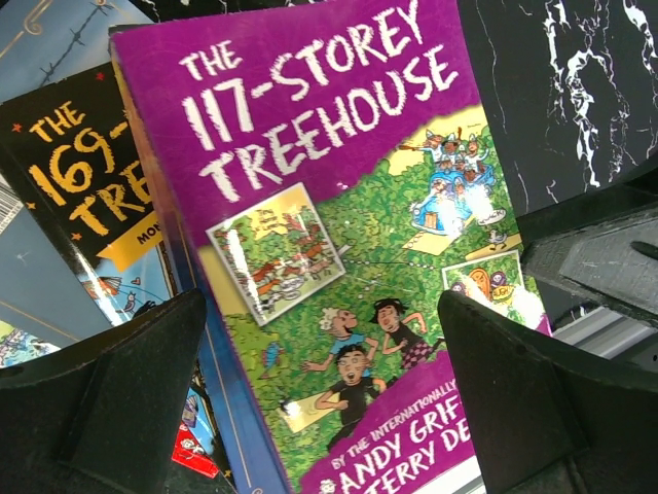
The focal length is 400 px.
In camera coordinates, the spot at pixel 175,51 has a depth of 12.8 cm.
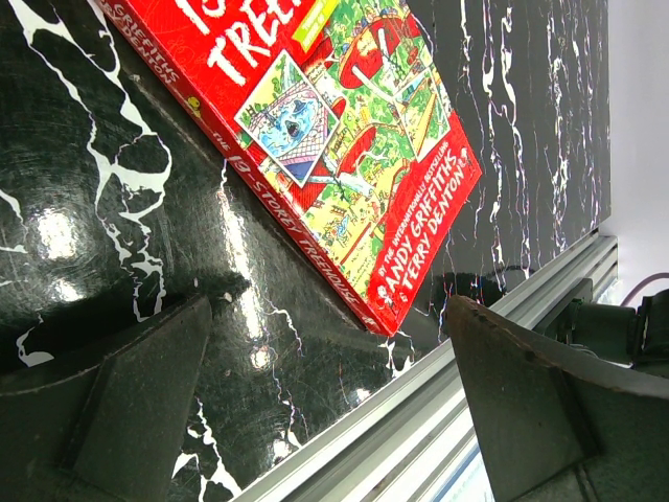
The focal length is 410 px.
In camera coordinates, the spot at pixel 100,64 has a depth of 12.6 cm.
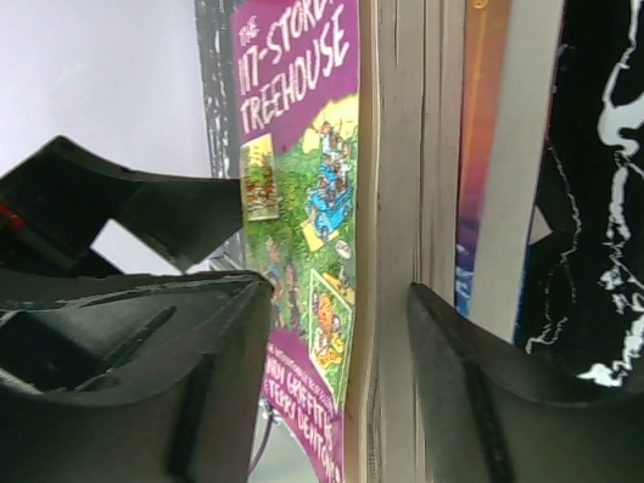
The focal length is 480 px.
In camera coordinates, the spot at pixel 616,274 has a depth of 17.4 cm.
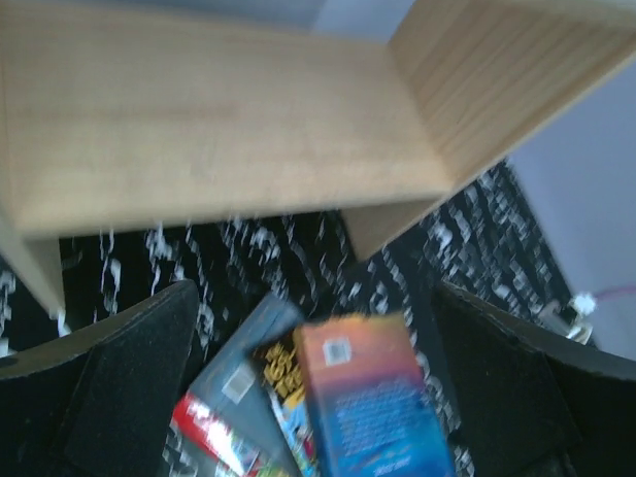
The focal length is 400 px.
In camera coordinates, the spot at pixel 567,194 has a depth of 75.7 cm.
